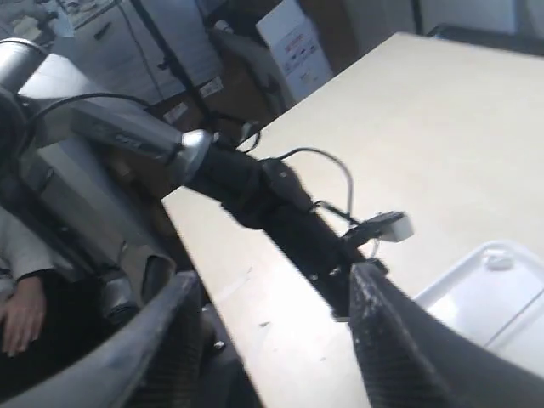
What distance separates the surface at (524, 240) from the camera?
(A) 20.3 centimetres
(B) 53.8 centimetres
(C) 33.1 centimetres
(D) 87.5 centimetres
B
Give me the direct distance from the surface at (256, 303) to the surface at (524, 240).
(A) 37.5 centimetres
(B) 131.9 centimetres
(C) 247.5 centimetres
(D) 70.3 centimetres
A
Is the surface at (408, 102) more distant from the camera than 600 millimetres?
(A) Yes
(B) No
A
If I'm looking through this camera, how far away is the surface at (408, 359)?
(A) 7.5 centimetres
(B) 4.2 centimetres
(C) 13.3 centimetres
A
